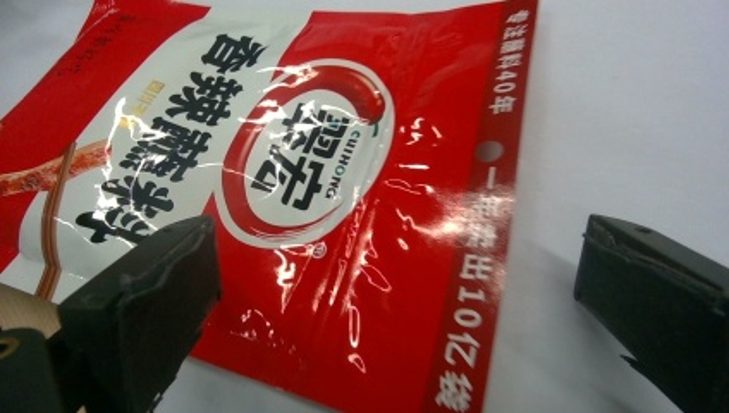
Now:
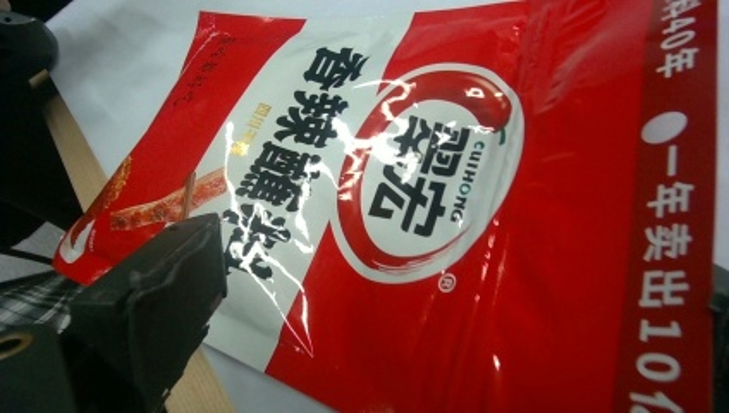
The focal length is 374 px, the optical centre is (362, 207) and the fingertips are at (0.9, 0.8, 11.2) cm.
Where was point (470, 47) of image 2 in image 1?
[357, 47]
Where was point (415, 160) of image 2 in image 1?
[299, 142]
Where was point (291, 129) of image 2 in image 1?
[184, 107]
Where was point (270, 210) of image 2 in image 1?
[154, 181]
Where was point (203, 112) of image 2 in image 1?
[91, 84]
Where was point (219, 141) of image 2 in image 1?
[106, 114]
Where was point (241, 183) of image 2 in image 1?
[127, 155]
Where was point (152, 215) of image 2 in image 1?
[22, 184]
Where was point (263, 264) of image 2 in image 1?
[143, 232]
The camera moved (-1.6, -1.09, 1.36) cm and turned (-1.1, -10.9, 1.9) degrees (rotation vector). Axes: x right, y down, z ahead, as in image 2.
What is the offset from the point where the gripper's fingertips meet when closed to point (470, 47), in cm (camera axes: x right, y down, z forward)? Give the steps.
Same point in image 1: (357, 47)
Lens distortion: small
With the camera's turn undone = (357, 47) rotated by (1.1, 10.9, -1.9) degrees = (423, 35)
Shift in x = 423 − 470 = -47 px
Pixels from centre = 423 − 362 = 61 px
Depth = (focal length × move right − pixels from centre × move ahead) ÷ shift = (374 × (-1.6) − 61 × 1.36) ÷ (-47) = (-598.4 − 82.96) ÷ (-47) = -681.36 ÷ (-47) = 14.5 cm
Right of the camera = (x − centre x) × depth ÷ focal length = (470 − 362) × 14.5 ÷ 374 = 4.2 cm
Down from the camera = (y − centre y) × depth ÷ focal length = (47 − 207) × 14.5 ÷ 374 = -6.2 cm
Offset = (right, down, depth) − fingertips = (4.2, -6.2, 14.5) − (0.9, 0.8, 11.2) = (3.3, -7.0, 3.3) cm
Between the fingers? no
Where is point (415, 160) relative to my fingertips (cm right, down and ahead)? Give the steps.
Same point in image 1: (299, 142)
Lens distortion: small
With the camera's turn undone = (299, 142) rotated by (1.1, 10.9, -1.9) degrees = (368, 136)
Shift in x = 368 − 415 = -47 px
Pixels from centre = 368 − 362 = 6 px
Depth = (focal length × move right − pixels from centre × move ahead) ÷ shift = (374 × (-1.6) − 6 × 1.36) ÷ (-47) = (-598.4 − 8.16) ÷ (-47) = -606.56 ÷ (-47) = 12.9 cm
Right of the camera = (x − centre x) × depth ÷ focal length = (415 − 362) × 12.9 ÷ 374 = 1.8 cm
Down from the camera = (y − centre y) × depth ÷ focal length = (160 − 207) × 12.9 ÷ 374 = -1.6 cm
Offset = (right, down, depth) − fingertips = (1.8, -1.6, 12.9) − (0.9, 0.8, 11.2) = (0.9, -2.4, 1.7) cm
Between the fingers? no
